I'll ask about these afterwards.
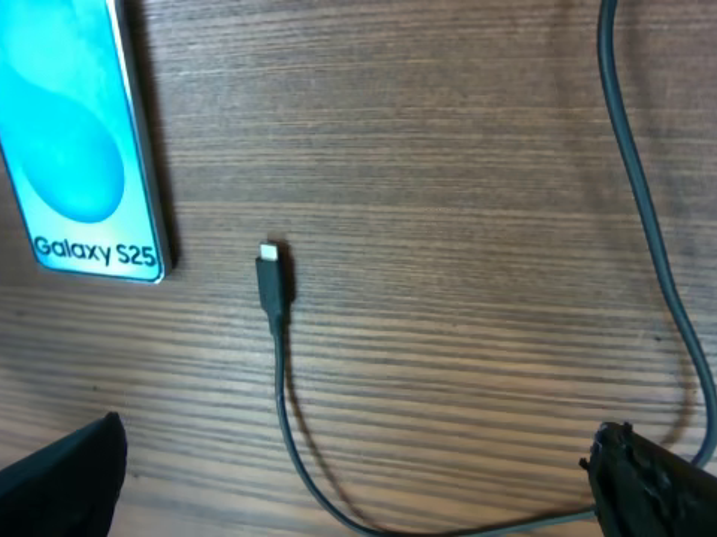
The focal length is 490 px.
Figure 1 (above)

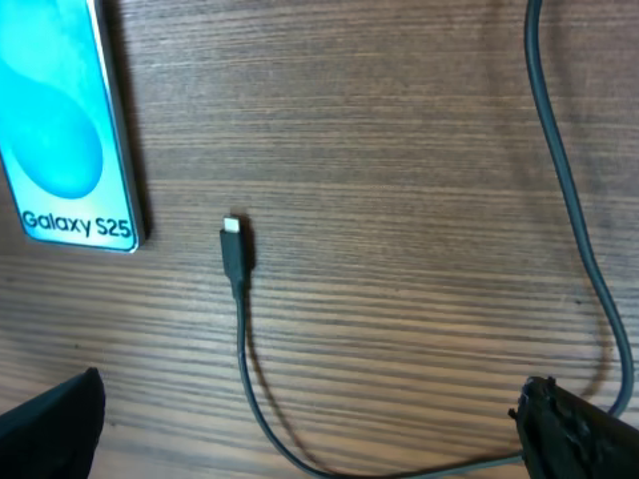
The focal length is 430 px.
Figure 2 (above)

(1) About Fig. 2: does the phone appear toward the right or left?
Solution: Left.
